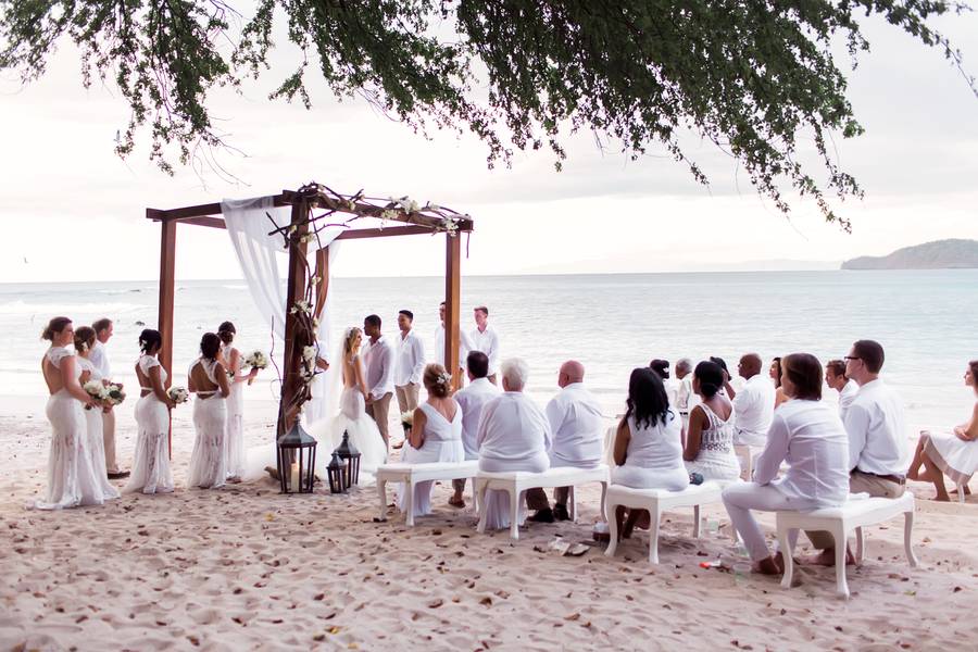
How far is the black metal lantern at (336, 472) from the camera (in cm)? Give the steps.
Edges: (335, 451), (336, 493)
True span ≈ 38.3 cm
Span in the image = √((336 − 335)² + (493 − 451)²) = 42 px
Focal length ≈ 850 px
Depth = focal length × true span / span in the image = 850 × 38.3 / 42 = 775.1 cm
